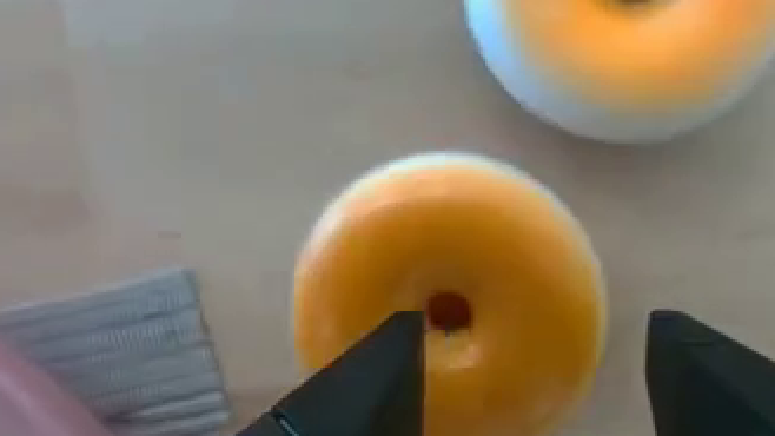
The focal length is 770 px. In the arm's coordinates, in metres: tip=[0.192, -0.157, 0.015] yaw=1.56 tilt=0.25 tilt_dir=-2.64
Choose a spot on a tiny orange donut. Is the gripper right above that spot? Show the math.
Tiny orange donut: pixel (448, 302)
Going straight down, the gripper lands at: (553, 342)
Error right in the picture ≈ -0.016 m
Error up in the picture ≈ 0.005 m
Picture right, in the arm's axes = (cos(yaw), sin(yaw)) = (cos(1.56), sin(1.56)) = (0.011, 1.000)
Picture up, in the arm's axes = (-sin(yaw), cos(yaw)) = (-1.000, 0.011)
Move = error right · picture right + error up · picture up = -0.016 · (0.011, 1.000) + 0.005 · (-1.000, 0.011) = (-0.005, -0.016) m
New position = tip + move = (0.192, -0.157) + (-0.005, -0.016) = (0.187, -0.173) m
Length of the move = √((-0.005)² + (-0.016)²) = 0.017 m
Lined up (within 0.02 m)? 0.017 < 0.02, so yes
